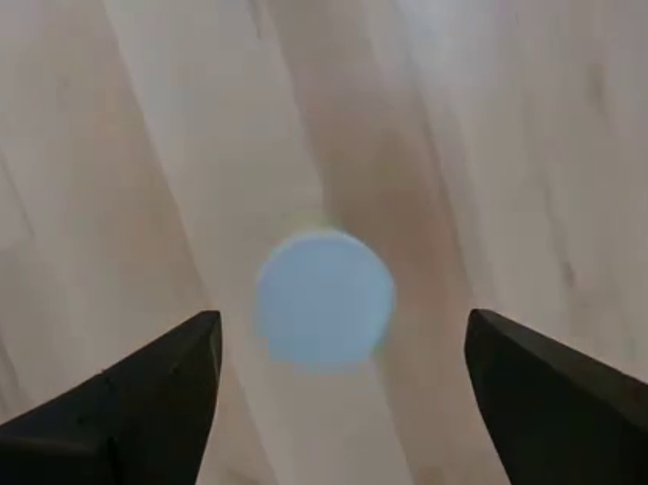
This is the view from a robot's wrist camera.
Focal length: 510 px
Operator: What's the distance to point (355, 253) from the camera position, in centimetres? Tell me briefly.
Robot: 10.4 centimetres.
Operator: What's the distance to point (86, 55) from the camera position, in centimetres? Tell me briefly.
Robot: 14.3 centimetres.
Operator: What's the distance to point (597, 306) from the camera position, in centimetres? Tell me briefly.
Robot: 16.8 centimetres.
